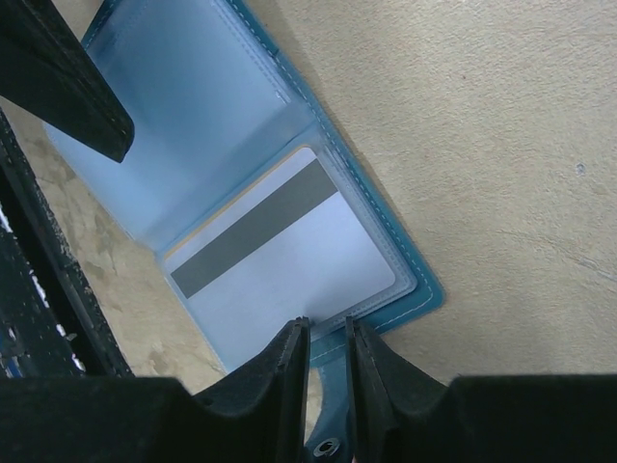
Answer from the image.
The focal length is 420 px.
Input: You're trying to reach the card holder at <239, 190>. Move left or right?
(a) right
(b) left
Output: b
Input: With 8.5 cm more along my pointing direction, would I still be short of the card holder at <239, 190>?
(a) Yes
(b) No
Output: b
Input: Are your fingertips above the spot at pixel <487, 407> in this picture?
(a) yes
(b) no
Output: a
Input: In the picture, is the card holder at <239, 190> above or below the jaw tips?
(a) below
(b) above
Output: b
